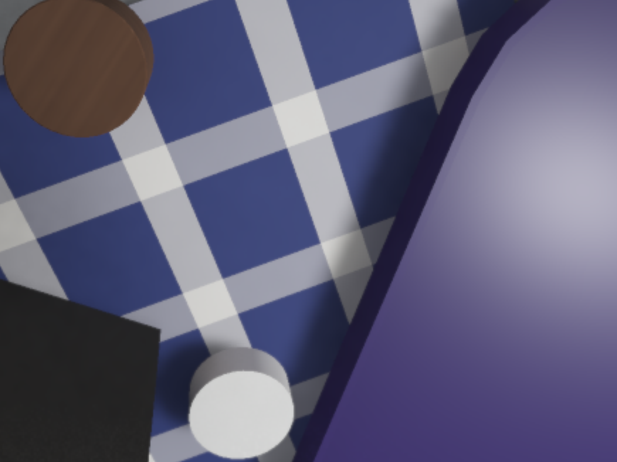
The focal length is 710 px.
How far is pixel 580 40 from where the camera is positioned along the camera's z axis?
0.211m

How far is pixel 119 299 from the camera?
0.223 m

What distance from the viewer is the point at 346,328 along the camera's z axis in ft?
0.781

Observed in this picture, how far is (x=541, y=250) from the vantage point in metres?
0.235

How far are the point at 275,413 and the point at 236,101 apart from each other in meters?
0.099

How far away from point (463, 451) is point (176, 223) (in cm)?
13.5

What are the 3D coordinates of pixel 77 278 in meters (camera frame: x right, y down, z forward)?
(-0.071, 0.015, 0.218)

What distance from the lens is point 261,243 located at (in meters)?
0.223

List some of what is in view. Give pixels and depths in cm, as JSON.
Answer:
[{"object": "tray", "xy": [559, 311], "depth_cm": 24.4}, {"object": "cap", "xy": [240, 403], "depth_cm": 22.5}, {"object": "cylinder", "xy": [78, 63], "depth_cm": 16.8}]

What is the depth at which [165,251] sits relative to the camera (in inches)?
8.63

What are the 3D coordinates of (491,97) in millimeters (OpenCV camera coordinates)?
(55, -40, 214)

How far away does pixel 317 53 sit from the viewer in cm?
20.4

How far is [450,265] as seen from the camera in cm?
23.2
